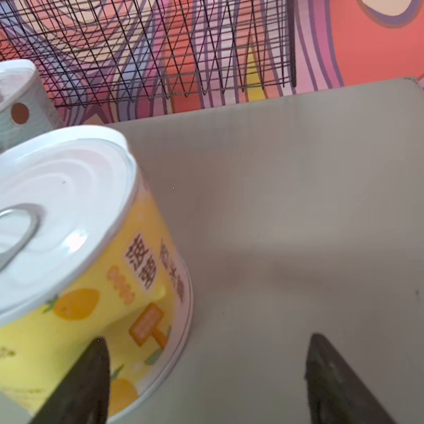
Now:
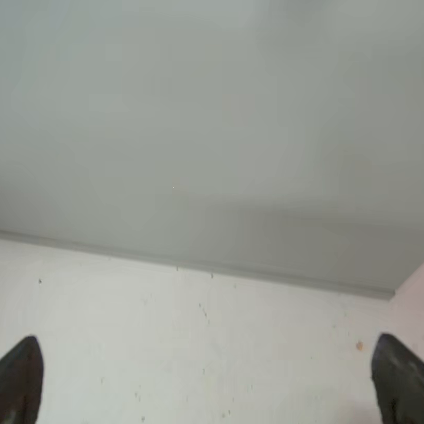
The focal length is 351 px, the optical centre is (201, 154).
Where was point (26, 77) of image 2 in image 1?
out of view
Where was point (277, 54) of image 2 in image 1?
out of view
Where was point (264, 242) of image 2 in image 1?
out of view
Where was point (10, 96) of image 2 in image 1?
out of view
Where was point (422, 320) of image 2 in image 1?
out of view
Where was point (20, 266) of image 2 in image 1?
out of view
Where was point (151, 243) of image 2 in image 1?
out of view
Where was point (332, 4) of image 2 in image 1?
out of view
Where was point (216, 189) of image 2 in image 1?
out of view
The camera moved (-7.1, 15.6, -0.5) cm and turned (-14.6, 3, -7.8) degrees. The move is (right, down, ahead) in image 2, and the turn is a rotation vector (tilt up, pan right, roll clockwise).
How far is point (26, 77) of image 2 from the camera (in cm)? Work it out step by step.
In image 1: out of view, so can't triangulate
Depth by eye ≈ 19.8 cm
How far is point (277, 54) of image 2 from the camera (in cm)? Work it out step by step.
In image 1: out of view, so can't triangulate
Depth by eye ≈ 15.5 cm
